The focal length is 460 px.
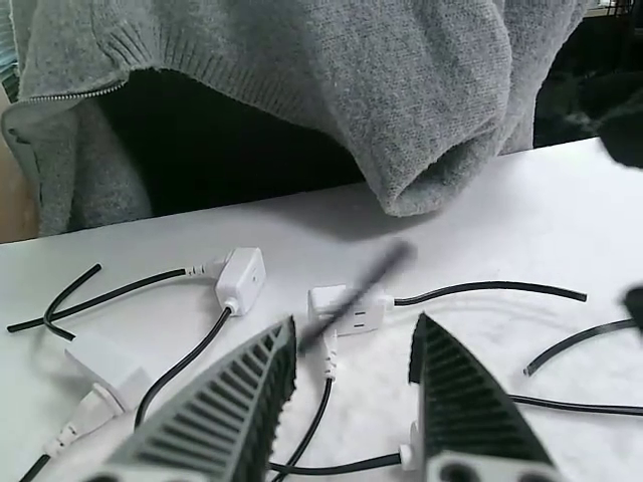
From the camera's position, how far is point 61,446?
0.215 meters

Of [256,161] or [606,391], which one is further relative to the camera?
[256,161]

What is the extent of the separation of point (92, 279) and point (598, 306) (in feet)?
1.049

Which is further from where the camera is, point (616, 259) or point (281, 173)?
point (281, 173)

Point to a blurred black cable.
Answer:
(371, 278)

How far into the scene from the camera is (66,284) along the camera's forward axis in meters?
0.301

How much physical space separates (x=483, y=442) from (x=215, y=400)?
0.052m

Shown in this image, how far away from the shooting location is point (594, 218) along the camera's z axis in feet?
1.118

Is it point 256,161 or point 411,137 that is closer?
point 411,137

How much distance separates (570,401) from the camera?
22.6 cm

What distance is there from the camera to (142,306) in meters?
0.282

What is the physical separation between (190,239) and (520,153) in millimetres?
303

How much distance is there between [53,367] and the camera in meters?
0.250

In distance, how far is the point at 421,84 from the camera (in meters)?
0.290

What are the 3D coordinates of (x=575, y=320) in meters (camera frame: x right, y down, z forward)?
(0.152, 0.049, 0.266)

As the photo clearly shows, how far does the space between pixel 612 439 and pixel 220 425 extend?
207 mm

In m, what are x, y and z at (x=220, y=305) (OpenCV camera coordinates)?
(-0.058, 0.042, 0.281)

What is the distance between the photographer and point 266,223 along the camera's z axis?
1.128 feet

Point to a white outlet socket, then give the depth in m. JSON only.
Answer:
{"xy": [369, 318], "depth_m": 0.261}
